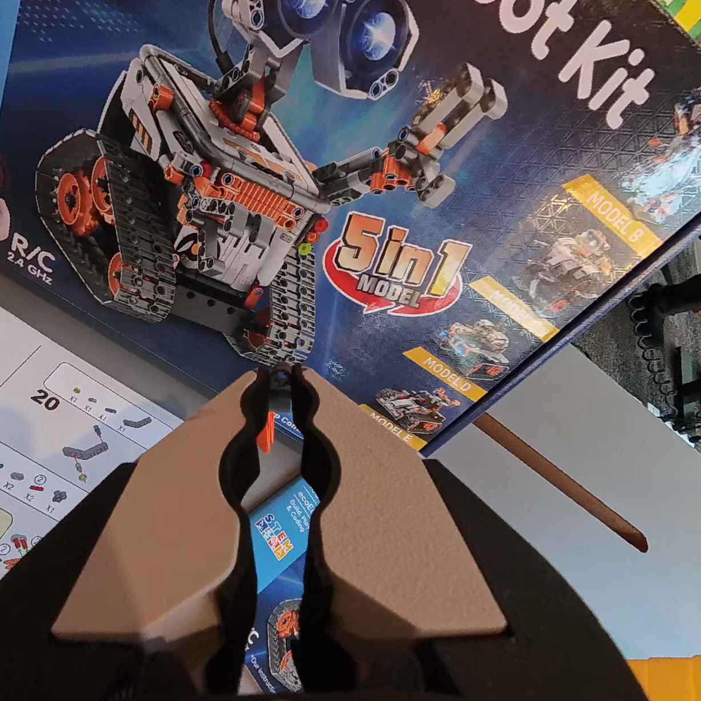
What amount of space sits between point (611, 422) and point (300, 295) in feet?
1.349

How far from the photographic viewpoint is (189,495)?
0.080m

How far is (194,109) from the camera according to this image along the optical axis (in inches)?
7.28

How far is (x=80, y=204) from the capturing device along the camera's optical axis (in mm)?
202

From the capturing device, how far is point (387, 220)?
0.661 ft

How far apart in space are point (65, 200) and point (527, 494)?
0.374 metres

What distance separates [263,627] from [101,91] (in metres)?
0.254

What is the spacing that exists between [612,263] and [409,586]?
18.3 centimetres

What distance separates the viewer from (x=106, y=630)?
0.181 ft

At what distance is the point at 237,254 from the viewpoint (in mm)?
210

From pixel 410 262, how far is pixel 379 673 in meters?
0.174

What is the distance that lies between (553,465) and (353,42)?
361mm

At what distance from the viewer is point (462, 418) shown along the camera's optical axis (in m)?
0.247

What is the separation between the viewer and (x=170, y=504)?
0.078 m

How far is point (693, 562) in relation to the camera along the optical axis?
18.24 inches

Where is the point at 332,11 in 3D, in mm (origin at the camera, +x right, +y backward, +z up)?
(-8, -172, 112)

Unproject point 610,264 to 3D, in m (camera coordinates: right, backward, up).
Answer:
(0.103, -0.209, 0.032)

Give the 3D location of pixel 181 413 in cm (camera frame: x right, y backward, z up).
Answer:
(-9.9, -25.3, -3.8)
